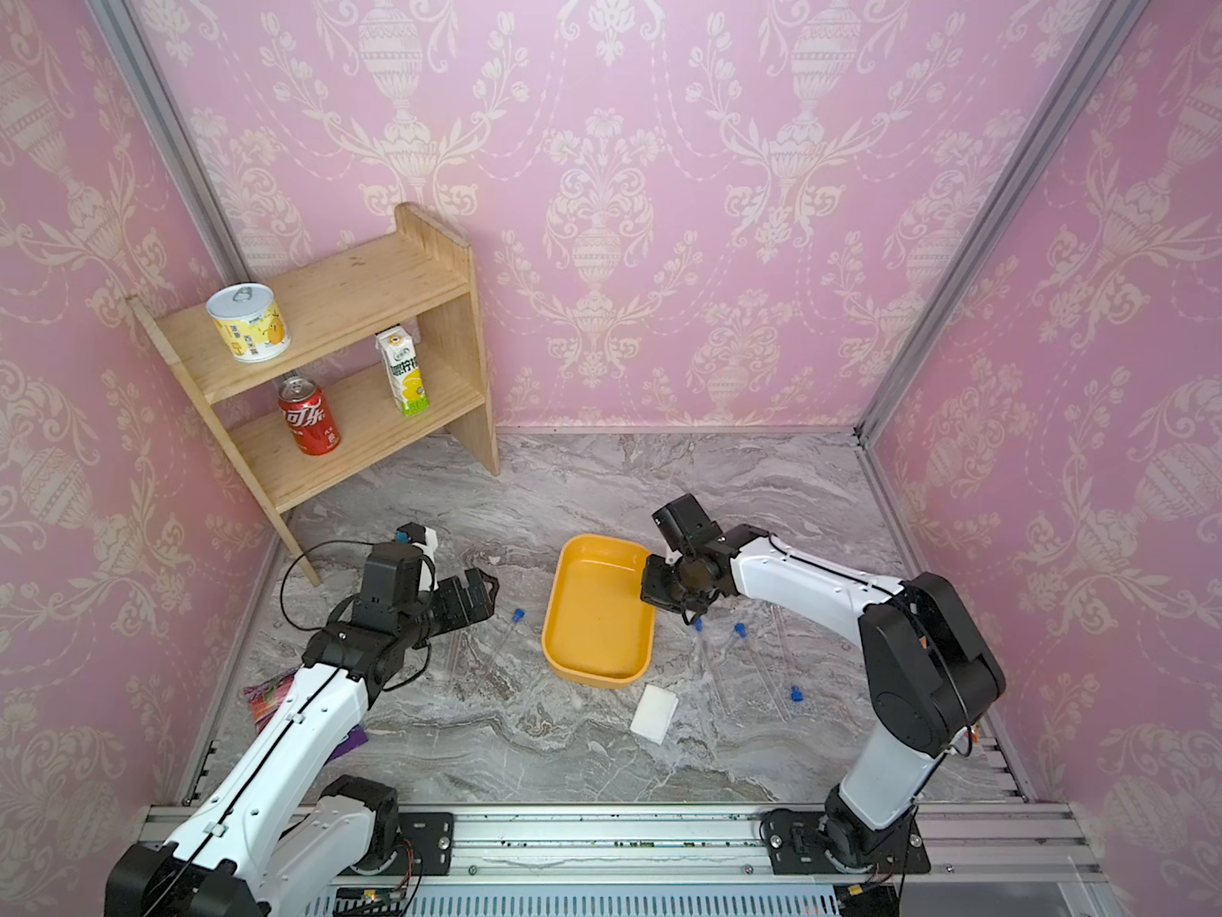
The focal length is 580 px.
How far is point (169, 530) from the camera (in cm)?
82.9
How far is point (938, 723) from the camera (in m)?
0.467
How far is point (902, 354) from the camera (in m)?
1.098
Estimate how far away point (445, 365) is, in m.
1.038
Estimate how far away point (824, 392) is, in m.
1.199
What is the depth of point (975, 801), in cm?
78.8
